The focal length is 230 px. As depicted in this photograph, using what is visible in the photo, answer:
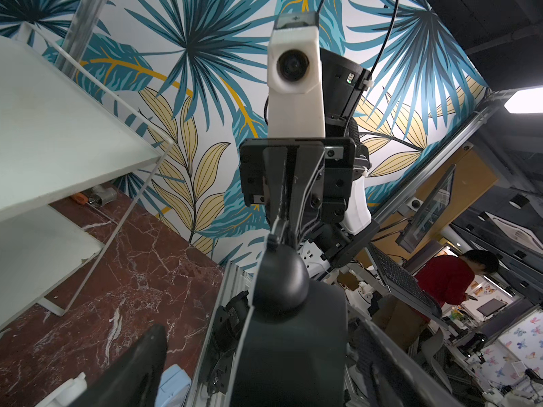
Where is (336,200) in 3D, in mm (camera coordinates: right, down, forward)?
(60, -3, 214)

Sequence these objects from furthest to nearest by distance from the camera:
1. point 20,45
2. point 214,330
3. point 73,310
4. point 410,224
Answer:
point 410,224
point 214,330
point 73,310
point 20,45

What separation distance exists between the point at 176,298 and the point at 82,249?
0.308 m

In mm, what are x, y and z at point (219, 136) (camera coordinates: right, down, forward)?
(-166, -199, 713)

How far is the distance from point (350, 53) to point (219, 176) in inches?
20.20

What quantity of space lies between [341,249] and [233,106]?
492mm

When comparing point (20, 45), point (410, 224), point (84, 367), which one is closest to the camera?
point (20, 45)

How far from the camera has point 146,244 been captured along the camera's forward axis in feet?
2.082

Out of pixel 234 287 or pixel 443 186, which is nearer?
pixel 443 186

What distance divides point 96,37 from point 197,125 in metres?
0.353

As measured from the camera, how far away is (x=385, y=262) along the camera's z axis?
29.75 inches

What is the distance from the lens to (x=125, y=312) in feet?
1.517

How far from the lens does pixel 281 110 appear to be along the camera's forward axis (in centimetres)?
17.5

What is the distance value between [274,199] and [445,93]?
788mm

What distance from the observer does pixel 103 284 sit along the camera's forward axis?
18.50 inches

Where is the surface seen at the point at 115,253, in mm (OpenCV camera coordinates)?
(-383, 116, 543)

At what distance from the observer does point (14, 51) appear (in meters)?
0.232

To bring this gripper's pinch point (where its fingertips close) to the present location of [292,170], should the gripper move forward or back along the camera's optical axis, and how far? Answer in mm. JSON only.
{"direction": "forward", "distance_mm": 91}

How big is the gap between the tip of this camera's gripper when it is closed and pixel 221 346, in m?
0.526

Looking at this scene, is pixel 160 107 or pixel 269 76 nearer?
pixel 269 76

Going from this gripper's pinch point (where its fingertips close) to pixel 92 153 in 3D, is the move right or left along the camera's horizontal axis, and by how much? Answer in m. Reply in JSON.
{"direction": "left", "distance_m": 0.165}

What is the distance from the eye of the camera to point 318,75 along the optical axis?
0.499 feet

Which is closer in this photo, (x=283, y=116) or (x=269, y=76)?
(x=269, y=76)

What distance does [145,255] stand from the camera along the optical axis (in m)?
0.603

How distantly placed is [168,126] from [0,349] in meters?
0.581

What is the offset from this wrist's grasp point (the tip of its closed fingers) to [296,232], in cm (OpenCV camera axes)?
(2.0, -3.4, 4.6)

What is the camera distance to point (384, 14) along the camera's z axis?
0.614m
